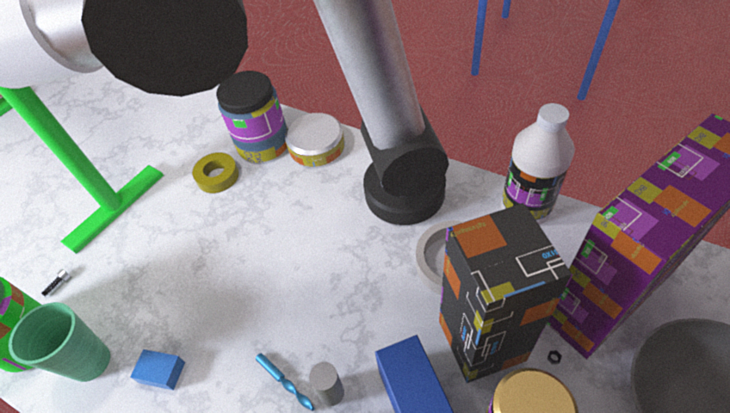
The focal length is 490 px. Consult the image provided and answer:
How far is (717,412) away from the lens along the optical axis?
0.482 metres

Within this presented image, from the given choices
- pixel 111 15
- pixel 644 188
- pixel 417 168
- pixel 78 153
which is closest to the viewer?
pixel 111 15

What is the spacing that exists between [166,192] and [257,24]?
1616mm

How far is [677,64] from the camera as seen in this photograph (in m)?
1.751

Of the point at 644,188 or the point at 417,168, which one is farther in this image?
the point at 417,168

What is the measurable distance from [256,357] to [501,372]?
10.56 inches

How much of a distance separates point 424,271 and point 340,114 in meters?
1.253

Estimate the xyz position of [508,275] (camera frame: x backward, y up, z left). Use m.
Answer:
(-0.377, -0.053, -0.110)

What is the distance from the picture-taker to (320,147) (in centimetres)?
69.7

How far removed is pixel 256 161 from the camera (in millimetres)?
728

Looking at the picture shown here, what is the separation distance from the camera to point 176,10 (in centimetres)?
25.8

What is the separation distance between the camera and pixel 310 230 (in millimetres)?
657

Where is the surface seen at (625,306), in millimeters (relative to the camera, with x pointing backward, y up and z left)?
(-423, -86, -224)

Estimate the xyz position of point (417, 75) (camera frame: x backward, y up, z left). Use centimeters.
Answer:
(-184.1, 49.2, -19.8)

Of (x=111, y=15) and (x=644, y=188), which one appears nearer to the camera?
(x=111, y=15)

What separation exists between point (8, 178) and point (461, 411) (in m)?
0.748

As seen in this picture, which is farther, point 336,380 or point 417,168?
point 417,168

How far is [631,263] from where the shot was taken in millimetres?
387

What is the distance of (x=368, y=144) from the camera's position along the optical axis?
601mm

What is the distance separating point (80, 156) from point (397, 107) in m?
0.404

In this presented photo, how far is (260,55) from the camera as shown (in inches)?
78.63

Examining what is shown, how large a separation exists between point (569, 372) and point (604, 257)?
0.175m

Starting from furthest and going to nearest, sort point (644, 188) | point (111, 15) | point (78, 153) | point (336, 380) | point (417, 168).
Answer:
1. point (78, 153)
2. point (417, 168)
3. point (336, 380)
4. point (644, 188)
5. point (111, 15)
